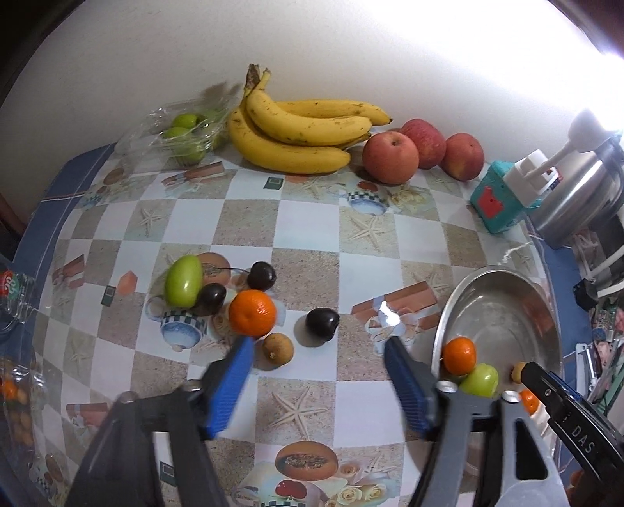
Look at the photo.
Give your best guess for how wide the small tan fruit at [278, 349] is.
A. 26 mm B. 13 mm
A.
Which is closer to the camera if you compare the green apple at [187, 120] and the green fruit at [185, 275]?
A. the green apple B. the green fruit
B.
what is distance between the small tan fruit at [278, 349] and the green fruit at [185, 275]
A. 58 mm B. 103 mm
B.
